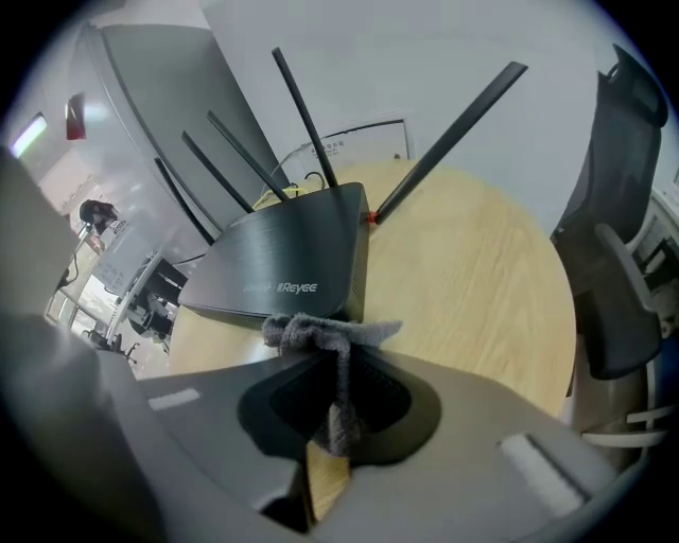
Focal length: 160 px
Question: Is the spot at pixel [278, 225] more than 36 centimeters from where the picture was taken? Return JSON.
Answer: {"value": false}

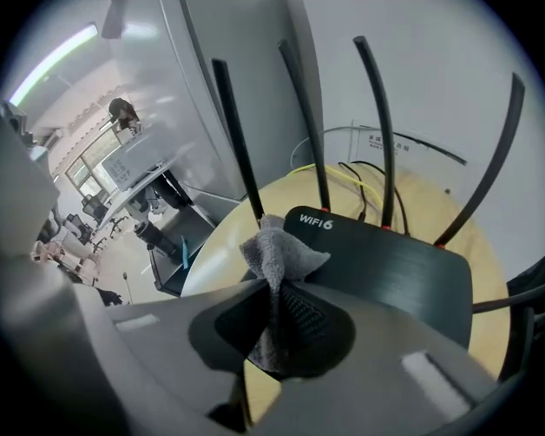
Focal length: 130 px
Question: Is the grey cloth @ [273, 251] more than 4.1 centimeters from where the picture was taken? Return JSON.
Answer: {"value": true}

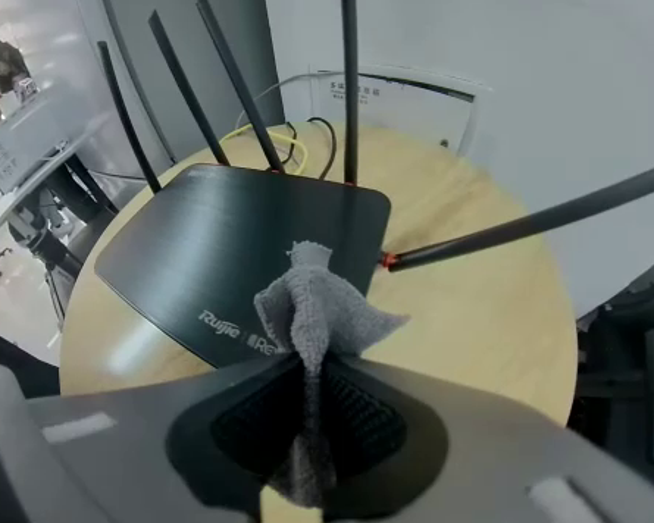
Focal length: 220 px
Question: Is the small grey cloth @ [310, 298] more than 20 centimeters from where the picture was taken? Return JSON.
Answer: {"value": false}

